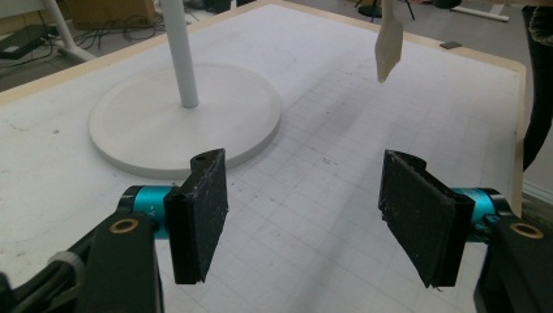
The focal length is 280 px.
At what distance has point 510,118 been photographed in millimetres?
358

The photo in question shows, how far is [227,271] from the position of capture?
0.652ft

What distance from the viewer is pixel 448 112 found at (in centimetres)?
35.9

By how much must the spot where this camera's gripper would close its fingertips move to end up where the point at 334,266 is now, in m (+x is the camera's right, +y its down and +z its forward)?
(0.032, 0.073, 0.092)

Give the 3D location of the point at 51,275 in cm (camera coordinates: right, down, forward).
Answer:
(-4.8, 2.5, 5.9)

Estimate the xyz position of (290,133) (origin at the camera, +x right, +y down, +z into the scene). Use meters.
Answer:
(0.015, -0.025, 0.311)

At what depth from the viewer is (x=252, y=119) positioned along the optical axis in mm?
310

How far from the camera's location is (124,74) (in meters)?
0.38

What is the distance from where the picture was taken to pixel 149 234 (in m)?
0.06

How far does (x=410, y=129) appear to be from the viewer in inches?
12.92

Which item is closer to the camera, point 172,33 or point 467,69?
point 172,33

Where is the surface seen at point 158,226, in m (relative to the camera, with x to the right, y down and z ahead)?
(-0.032, 0.019, 0.075)

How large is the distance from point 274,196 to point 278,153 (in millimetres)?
55

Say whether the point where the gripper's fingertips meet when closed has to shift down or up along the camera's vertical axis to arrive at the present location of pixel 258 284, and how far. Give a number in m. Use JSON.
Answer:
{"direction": "down", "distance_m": 0.081}

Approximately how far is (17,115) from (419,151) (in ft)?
1.44

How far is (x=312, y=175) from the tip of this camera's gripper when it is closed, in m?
0.16

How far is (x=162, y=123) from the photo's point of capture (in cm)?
29.6

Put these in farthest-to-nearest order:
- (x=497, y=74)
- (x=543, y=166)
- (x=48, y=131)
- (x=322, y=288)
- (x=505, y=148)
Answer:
(x=543, y=166) > (x=497, y=74) > (x=505, y=148) > (x=48, y=131) > (x=322, y=288)

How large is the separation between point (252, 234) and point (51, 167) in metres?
0.20

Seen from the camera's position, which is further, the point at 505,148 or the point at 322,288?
the point at 505,148

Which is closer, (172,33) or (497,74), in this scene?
(172,33)

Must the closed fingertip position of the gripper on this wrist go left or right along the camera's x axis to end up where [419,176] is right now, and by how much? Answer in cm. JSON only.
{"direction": "right", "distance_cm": 3.3}

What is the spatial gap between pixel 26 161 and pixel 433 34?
2717 mm

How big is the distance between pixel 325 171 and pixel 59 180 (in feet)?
0.79

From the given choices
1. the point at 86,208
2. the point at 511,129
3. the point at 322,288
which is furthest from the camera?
the point at 511,129

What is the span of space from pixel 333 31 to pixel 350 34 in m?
0.03

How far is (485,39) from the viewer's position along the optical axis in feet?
7.47
